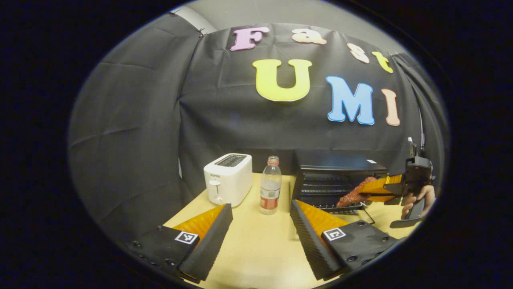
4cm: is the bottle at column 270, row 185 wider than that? Yes.
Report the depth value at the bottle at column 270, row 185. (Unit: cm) 37cm.
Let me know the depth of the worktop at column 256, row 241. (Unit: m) 0.27m.
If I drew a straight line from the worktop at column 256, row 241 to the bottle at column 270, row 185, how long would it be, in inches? 8in.
